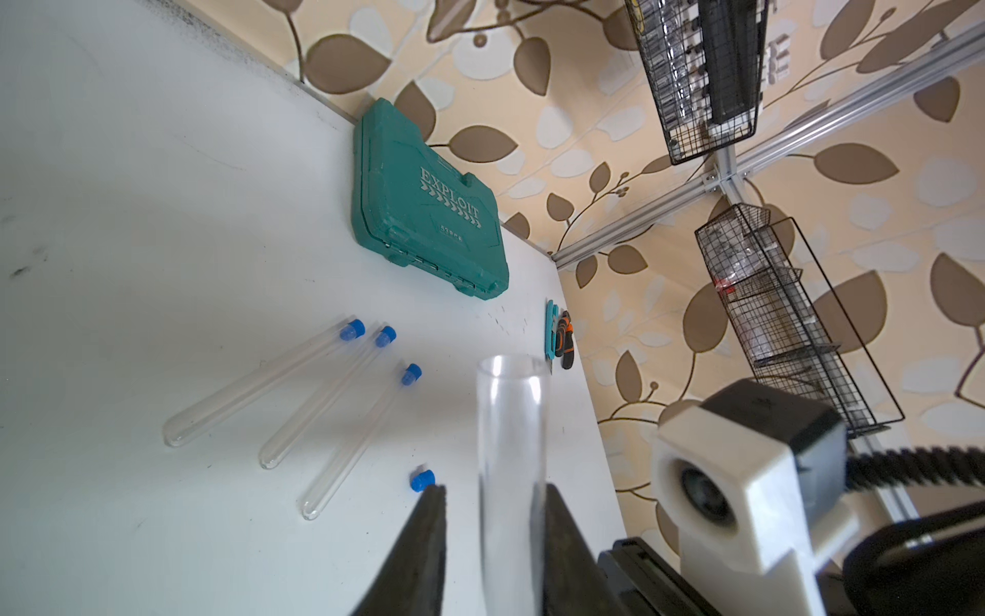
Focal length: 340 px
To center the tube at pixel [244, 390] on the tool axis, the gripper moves 18 cm to the left and 8 cm down.
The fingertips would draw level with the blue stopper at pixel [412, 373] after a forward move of 24 cm.
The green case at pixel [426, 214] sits 36 cm from the gripper's fingertips.
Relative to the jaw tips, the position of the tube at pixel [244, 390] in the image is higher.
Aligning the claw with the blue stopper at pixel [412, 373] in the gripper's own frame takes 8 cm to the left and 14 cm down.
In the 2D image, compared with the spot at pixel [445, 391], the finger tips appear lower.
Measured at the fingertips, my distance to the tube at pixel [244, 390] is 24 cm.
